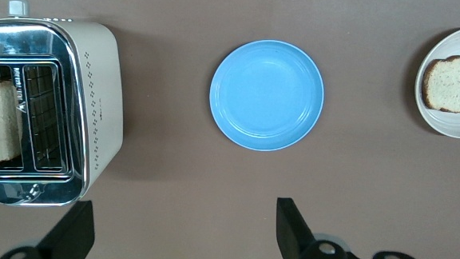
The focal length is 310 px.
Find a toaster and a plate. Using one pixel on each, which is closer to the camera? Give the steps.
Toaster: pixel (59, 61), depth ≈ 37.4 cm
Plate: pixel (267, 85), depth ≈ 55.1 cm
Depths: 37.4 < 55.1
Answer: toaster
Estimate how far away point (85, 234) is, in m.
0.141
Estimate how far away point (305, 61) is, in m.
0.530
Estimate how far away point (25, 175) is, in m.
0.405
